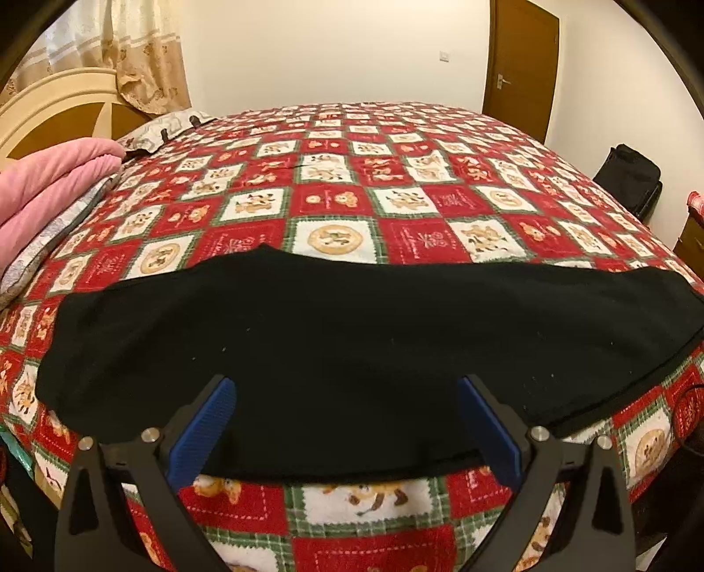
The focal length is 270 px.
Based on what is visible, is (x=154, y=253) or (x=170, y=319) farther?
(x=154, y=253)

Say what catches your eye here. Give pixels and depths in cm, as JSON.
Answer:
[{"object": "quilted bed", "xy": [396, 198], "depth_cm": 32.5}]

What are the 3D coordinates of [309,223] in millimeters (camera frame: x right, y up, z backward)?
(-35, 79, -270)

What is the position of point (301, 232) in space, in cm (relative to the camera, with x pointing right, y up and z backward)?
(-4.2, 6.6, -25.9)

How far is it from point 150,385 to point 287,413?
0.102m

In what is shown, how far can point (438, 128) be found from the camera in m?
0.659

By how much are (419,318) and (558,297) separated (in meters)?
0.143

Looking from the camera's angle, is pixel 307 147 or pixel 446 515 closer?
pixel 446 515

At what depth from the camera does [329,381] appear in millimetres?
154

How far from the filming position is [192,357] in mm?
158

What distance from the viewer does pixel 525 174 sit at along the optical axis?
0.430 meters

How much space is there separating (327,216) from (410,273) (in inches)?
4.92

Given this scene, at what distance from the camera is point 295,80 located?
56.93 inches

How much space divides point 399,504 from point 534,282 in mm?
212

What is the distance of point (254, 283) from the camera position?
0.189 metres

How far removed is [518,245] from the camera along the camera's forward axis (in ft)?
0.827

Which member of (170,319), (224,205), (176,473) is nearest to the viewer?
(176,473)

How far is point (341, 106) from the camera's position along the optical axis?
96.5cm
